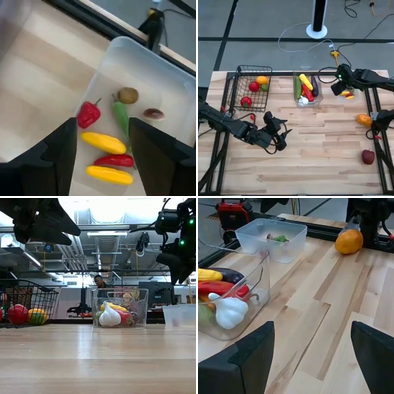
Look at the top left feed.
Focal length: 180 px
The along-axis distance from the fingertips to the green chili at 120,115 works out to 5 inches.
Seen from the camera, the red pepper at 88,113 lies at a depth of 9 inches.
